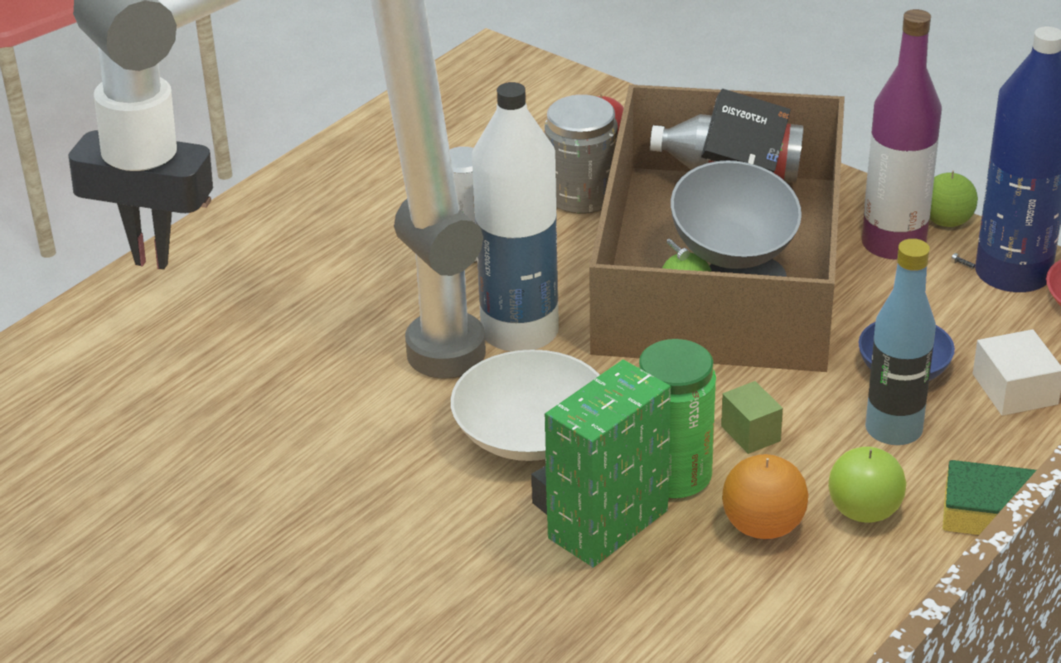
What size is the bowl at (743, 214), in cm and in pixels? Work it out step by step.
True size ≈ 14.5 cm
Endpoints: (671, 214), (800, 214)
Size in pixels = 800 − 671 = 129 px
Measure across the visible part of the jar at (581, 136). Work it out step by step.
True size ≈ 14.2 cm
Endpoints: (581, 94), (581, 213)
Size in pixels = 213 − 94 = 119 px
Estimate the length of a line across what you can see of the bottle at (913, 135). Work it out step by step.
True size ≈ 7.5 cm
Endpoints: (871, 130), (938, 138)
Size in pixels = √((938 − 871)² + (138 − 130)²) = 67 px
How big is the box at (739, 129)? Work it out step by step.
True size ≈ 8.8 cm
Endpoints: (709, 122), (782, 141)
Size in pixels = √((782 − 709)² + (141 − 122)²) = 75 px
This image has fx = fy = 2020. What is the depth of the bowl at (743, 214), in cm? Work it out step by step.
Distance from the camera = focal length × true size / size in pixels = 2020 × 14.5 / 129 = 227.1 cm
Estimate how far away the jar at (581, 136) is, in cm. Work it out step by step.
Distance from the camera = focal length × true size / size in pixels = 2020 × 14.2 / 119 = 241.0 cm
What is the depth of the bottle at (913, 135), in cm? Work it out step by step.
Distance from the camera = focal length × true size / size in pixels = 2020 × 7.5 / 67 = 226.1 cm
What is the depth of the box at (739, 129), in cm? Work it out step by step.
Distance from the camera = focal length × true size / size in pixels = 2020 × 8.8 / 75 = 237.0 cm
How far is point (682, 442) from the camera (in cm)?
199.2
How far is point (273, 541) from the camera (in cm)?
201.0
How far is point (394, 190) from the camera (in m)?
2.501
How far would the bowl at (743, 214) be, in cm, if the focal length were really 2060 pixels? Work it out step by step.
Distance from the camera = focal length × true size / size in pixels = 2060 × 14.5 / 129 = 231.6 cm
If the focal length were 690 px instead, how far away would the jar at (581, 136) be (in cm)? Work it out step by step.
Distance from the camera = focal length × true size / size in pixels = 690 × 14.2 / 119 = 82.3 cm
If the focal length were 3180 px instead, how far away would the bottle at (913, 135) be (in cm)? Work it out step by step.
Distance from the camera = focal length × true size / size in pixels = 3180 × 7.5 / 67 = 356.0 cm
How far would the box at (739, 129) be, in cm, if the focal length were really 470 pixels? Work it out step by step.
Distance from the camera = focal length × true size / size in pixels = 470 × 8.8 / 75 = 55.1 cm
